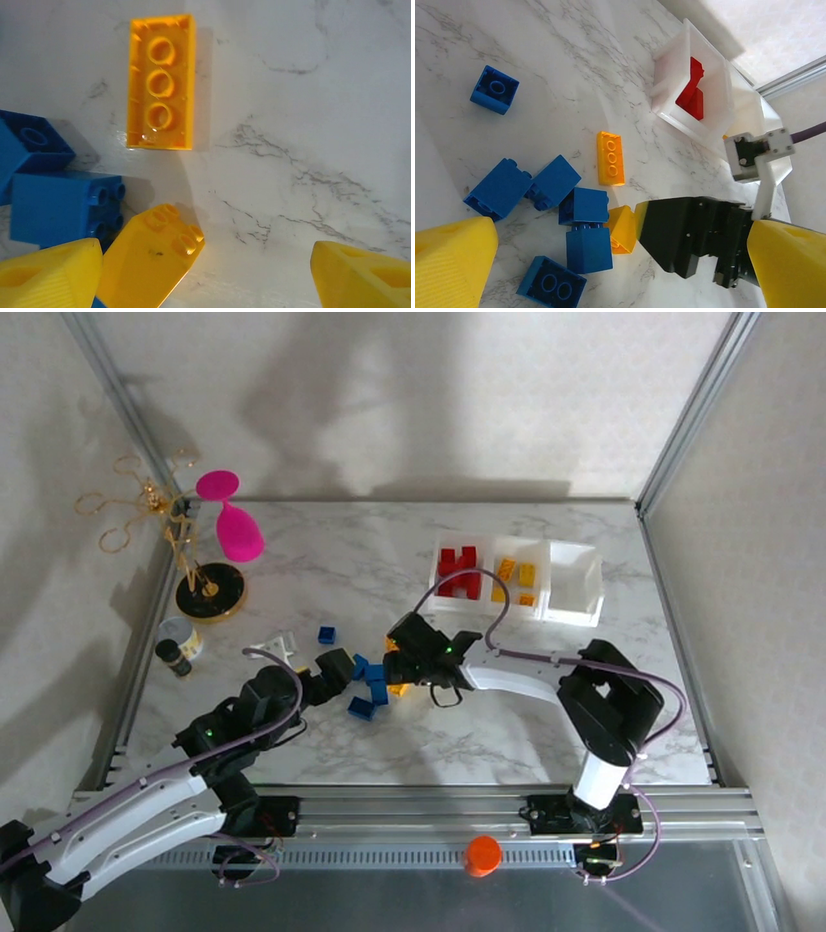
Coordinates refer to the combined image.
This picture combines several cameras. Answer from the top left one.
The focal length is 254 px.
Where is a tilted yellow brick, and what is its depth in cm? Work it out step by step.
Location: (154, 263)
Edges: (116, 237), (175, 285)
Size in pixels = √((175 - 116)² + (285 - 237)²) = 76 px
Physical size ≈ 3.1 cm
Distance from the camera = focal length · physical size / size in pixels = 254 · 3.1 / 76 = 10.4 cm
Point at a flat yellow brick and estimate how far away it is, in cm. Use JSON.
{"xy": [161, 80], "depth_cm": 12.4}
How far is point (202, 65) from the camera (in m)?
0.130
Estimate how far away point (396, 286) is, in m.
0.071
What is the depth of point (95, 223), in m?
0.115
